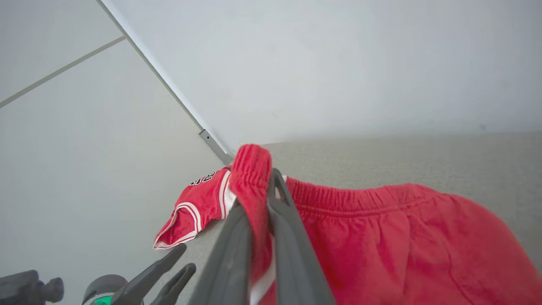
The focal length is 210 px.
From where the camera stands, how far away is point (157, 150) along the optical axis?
3.104ft

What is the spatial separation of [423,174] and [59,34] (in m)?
1.055

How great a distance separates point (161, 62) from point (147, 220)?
2.335ft

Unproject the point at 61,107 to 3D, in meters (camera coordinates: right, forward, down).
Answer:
(-0.701, 0.674, -0.148)

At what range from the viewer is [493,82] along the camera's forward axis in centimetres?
33.7

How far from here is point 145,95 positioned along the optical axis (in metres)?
0.920

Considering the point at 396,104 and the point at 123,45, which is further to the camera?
the point at 123,45

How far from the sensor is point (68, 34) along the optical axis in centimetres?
66.8

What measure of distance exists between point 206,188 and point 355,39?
0.448 m

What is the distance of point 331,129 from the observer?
623 millimetres

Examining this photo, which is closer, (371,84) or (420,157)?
(420,157)

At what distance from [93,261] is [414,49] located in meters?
1.235

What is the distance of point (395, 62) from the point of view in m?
0.409

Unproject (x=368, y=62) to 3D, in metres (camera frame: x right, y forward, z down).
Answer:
(0.211, 0.438, -0.189)

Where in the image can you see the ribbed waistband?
(250, 169)

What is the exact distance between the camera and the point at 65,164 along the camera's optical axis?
2.356 feet

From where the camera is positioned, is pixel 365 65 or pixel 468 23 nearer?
pixel 468 23

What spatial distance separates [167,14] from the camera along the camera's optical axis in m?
0.701
